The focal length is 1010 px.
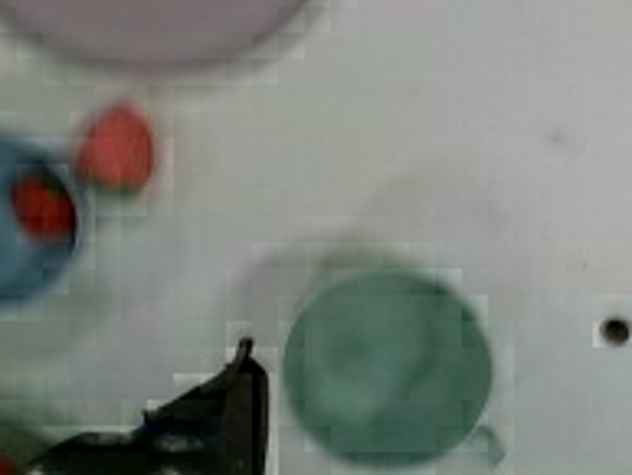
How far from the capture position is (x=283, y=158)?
0.606 meters

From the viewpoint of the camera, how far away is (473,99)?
606 millimetres

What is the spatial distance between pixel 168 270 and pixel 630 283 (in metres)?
0.275

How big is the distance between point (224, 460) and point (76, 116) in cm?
50.8

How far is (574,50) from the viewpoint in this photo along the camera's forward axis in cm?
60.6

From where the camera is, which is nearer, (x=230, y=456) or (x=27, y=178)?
(x=230, y=456)

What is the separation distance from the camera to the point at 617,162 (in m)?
0.606

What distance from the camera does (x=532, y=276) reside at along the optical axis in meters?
0.606

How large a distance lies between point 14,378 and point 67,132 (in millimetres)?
149

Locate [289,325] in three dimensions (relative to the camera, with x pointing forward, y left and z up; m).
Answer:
(0.603, 0.016, -0.053)

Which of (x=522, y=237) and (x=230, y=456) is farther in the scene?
(x=522, y=237)

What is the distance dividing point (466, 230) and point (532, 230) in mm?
39

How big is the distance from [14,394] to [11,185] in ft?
0.409

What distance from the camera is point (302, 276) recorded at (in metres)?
0.606

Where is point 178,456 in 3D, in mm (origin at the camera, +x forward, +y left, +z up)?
(121, 16, -26)

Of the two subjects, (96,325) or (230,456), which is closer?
(230,456)

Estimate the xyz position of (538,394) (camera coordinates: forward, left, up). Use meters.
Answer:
(0.604, -0.132, -0.093)

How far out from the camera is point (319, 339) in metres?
0.601

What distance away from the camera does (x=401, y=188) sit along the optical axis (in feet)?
1.989

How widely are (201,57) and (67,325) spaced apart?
0.590ft

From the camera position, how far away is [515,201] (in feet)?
1.989
